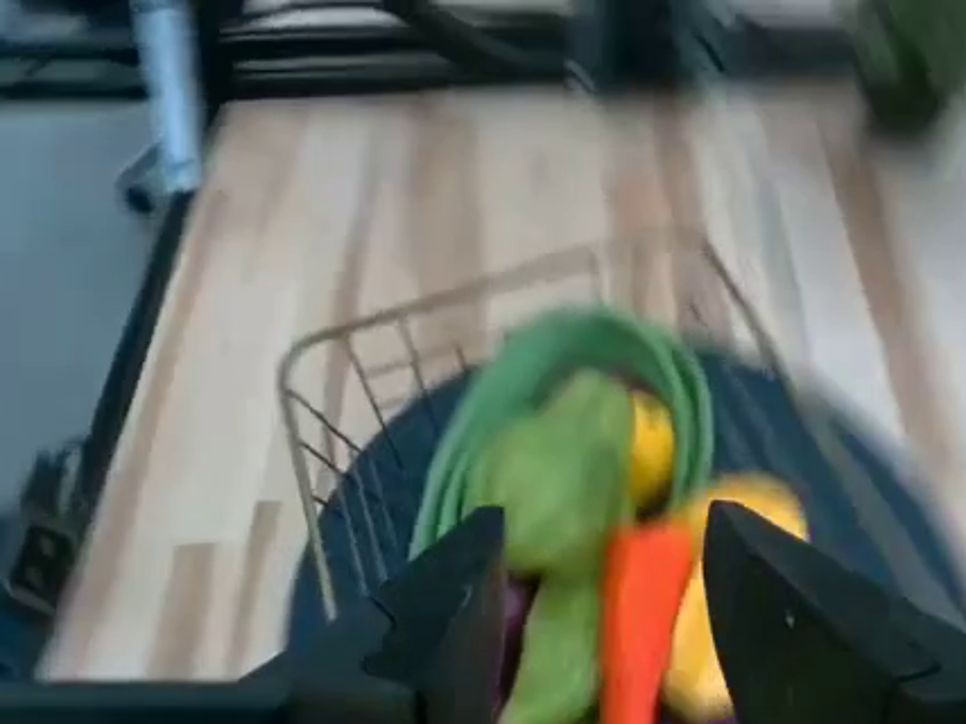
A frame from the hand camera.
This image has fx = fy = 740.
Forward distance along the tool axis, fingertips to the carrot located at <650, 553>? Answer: Approx. 166 millimetres.
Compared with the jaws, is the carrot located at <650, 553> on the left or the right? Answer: I'm going with right.
